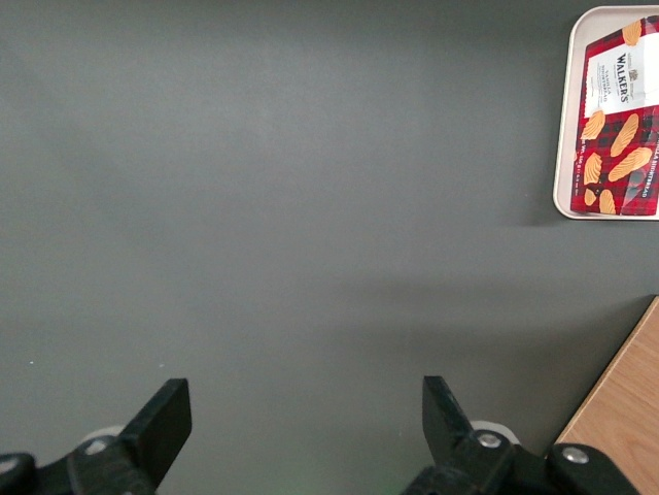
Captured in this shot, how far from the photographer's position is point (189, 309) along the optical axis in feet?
1.983

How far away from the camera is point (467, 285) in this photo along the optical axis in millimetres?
578

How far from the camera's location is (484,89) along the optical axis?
0.528 m

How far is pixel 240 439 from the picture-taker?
64.2cm

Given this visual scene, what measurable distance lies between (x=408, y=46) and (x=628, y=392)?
1.783 ft

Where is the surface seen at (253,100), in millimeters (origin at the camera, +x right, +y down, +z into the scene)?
(-107, -208, 543)

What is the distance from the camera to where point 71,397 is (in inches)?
25.28

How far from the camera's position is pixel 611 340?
0.583 m

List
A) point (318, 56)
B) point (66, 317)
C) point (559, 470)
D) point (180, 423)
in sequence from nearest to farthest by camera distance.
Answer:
point (559, 470) < point (180, 423) < point (318, 56) < point (66, 317)

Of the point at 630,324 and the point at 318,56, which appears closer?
the point at 318,56

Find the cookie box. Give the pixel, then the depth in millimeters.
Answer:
(619,113), 467 millimeters

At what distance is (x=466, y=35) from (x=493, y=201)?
22.0 centimetres

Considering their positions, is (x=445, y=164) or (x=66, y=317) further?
(x=66, y=317)

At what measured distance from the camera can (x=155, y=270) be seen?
1.953 feet

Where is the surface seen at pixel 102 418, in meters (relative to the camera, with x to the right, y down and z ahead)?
(-0.375, 0.269, 0.647)

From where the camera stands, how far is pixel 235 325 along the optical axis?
0.606 m

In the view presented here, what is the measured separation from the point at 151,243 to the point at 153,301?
0.089m

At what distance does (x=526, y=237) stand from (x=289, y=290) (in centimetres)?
34.7
